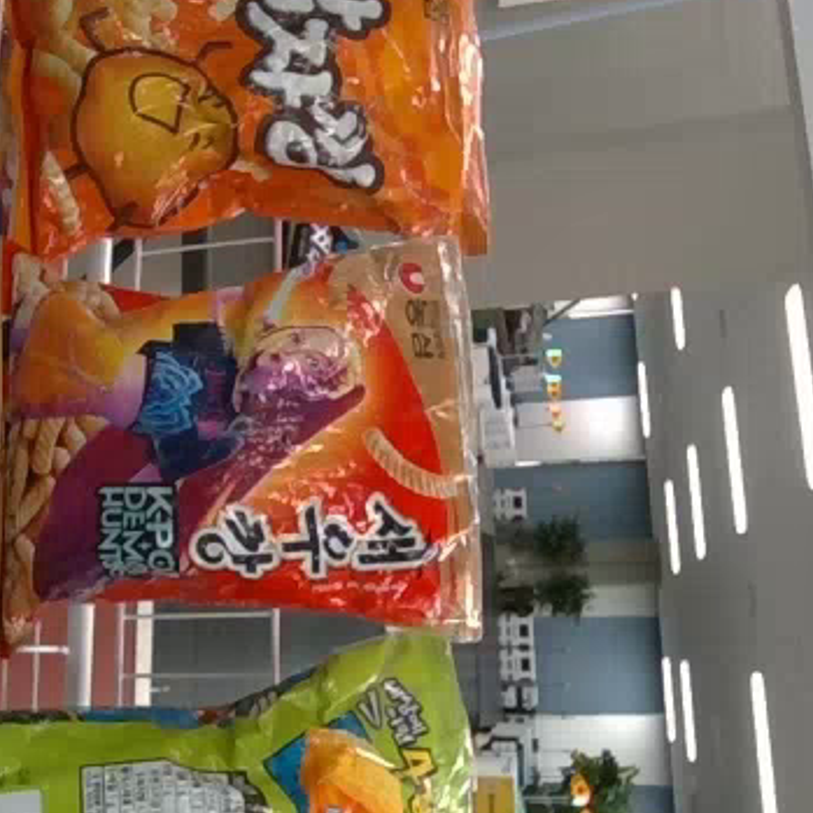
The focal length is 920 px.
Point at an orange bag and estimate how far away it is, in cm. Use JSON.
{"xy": [208, 75], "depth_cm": 39.5}
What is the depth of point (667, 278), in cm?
212.2
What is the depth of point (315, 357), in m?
0.36
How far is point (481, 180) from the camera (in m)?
0.44
